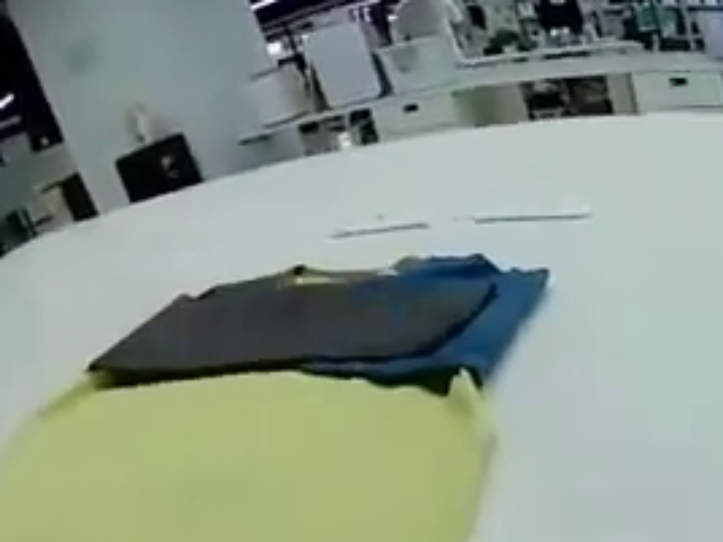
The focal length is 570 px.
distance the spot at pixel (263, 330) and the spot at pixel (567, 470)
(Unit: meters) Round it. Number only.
0.26

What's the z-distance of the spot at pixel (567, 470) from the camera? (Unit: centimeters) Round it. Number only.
23

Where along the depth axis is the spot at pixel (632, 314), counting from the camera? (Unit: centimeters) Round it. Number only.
34

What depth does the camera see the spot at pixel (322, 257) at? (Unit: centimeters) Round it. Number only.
59

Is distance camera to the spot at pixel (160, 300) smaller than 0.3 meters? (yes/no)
No.

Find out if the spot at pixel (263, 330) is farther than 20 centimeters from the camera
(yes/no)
Yes.

